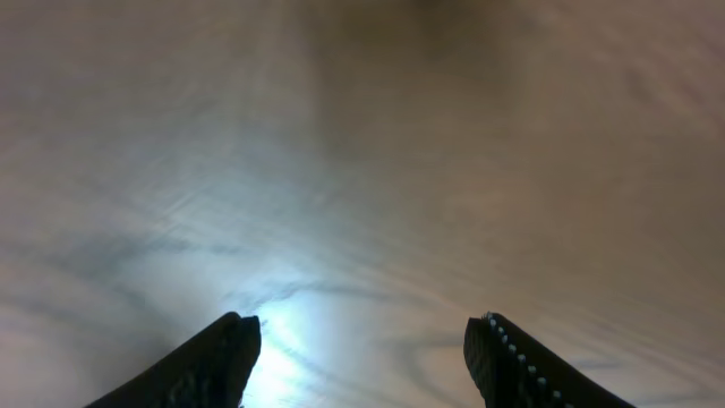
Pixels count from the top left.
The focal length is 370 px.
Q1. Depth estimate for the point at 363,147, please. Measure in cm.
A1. about 21.7 cm

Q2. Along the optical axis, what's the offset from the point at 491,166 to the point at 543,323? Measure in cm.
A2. about 3.8 cm

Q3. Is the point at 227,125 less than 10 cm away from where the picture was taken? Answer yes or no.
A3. no

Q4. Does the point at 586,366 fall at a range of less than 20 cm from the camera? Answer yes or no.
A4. no

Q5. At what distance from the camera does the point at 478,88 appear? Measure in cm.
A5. about 21.9 cm

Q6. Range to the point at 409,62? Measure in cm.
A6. about 20.9 cm

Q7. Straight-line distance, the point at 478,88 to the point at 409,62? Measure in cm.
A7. about 4.5 cm

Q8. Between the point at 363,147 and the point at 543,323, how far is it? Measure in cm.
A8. about 18.7 cm

